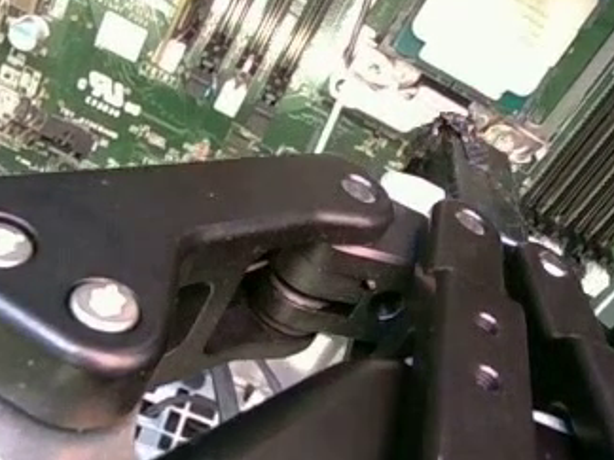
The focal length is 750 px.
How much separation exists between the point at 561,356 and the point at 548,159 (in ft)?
0.503

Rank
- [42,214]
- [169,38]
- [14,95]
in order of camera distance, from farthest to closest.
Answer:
[14,95]
[169,38]
[42,214]

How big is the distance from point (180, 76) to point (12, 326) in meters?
0.185

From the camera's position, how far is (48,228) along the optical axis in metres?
0.082

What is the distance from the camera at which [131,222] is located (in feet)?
0.291

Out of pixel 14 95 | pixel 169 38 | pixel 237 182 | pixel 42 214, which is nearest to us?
pixel 42 214

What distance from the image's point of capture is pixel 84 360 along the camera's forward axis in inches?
2.75

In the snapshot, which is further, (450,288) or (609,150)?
(609,150)

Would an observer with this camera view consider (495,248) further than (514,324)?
Yes

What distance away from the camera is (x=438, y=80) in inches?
9.03

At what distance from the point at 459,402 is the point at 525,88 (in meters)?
0.165

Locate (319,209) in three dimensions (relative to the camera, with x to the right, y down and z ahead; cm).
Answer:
(0.2, -0.3, 10.9)

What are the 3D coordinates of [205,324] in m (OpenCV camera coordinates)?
(-0.014, 0.013, 0.106)

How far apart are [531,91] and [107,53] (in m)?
0.133

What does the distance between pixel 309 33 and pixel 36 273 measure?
169 mm

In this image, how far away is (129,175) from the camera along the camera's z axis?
0.097 metres

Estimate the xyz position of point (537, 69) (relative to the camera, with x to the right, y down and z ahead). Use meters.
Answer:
(0.069, -0.049, 0.219)

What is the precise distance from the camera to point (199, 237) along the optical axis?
0.093 m

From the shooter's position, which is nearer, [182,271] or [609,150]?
[182,271]

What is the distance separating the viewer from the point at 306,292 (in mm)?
114

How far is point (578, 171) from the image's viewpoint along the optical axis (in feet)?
0.798

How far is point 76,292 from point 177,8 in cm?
15.5

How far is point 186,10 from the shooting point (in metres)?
0.216
